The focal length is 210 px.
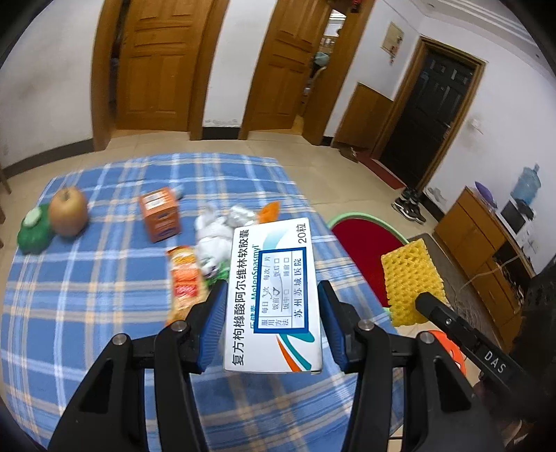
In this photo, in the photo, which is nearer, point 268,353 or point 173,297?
point 268,353

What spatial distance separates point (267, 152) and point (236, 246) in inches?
71.26

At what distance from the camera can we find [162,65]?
1.22 metres

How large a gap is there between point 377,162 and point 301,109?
1.32 meters

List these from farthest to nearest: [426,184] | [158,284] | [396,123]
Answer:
[396,123] > [426,184] > [158,284]

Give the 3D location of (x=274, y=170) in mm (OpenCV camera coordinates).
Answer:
(-2, -128, 448)

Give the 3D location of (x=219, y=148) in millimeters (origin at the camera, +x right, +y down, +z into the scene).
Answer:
(-461, -676, 1641)

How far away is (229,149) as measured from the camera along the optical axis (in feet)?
5.47

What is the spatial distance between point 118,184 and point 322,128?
7.563 ft

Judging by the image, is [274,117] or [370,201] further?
[274,117]

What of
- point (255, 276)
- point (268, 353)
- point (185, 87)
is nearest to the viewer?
point (268, 353)

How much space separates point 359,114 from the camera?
2118 mm

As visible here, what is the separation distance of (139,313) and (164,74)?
1980mm

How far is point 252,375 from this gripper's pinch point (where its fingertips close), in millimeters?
114

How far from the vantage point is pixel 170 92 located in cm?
142.4

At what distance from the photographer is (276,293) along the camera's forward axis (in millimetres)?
104

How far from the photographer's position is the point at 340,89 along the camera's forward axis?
5.948ft

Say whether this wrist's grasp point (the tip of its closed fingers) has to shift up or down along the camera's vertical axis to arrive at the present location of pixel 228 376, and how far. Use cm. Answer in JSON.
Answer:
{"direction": "down", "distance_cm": 10.3}

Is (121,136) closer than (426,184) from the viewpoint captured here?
Yes

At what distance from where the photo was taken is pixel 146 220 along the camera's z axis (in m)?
0.22

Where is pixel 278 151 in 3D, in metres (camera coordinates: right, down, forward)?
(0.029, -0.722, 1.870)

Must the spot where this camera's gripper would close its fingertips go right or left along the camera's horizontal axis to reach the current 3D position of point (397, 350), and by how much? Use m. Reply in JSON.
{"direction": "right", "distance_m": 0.048}

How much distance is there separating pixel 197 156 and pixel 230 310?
1.231 ft

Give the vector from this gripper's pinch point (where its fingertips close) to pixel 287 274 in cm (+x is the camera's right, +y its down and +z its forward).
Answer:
(0.7, -1.2, -2.2)

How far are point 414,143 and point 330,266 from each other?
107.35 inches

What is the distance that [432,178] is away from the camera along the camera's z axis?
75.92 inches

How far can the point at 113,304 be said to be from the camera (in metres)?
0.17
